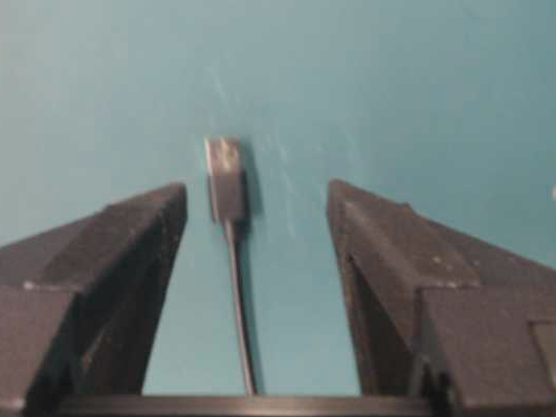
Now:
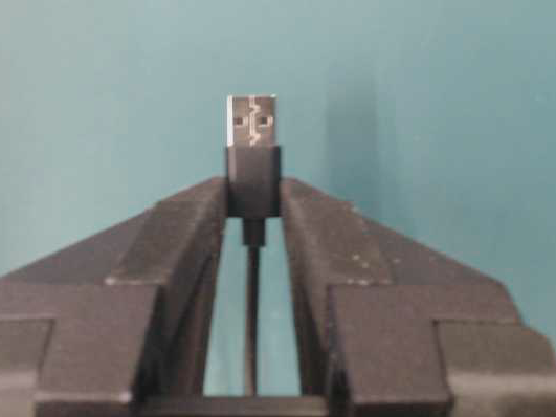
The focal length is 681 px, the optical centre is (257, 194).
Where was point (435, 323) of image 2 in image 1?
on the gripper
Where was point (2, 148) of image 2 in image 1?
[40, 10]
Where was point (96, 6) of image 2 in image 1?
out of view
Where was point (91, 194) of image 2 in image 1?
[112, 32]
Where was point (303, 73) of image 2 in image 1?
out of view
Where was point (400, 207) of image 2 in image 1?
[357, 8]
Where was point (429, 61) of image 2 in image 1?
out of view
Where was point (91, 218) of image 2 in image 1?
[114, 50]
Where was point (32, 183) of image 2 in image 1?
[66, 32]
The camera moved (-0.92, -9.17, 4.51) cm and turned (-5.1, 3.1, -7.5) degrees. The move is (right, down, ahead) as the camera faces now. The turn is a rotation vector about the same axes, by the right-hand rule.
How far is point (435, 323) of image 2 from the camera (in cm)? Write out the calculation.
Match in image 1: it moves with the camera, so can't triangulate
Estimated depth ≈ 7.9 cm
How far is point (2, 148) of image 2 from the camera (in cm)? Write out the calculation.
Match in image 1: (40, 10)
Lens distortion: small
With the camera's turn undone = (40, 10) rotated by (5.1, -3.1, 7.5) degrees = (23, -92)
Parallax in y = -92 − 148 = -240 px
Pixels from centre = -92 − 194 = -286 px
Depth = (focal length × move down − pixels from centre × move ahead) / parallax = (681 × (-9.17) − (-286) × 4.51) / (-240) = (-6244.77 − (-1289.86)) / (-240) = -4954.91 / (-240) = 20.6 cm
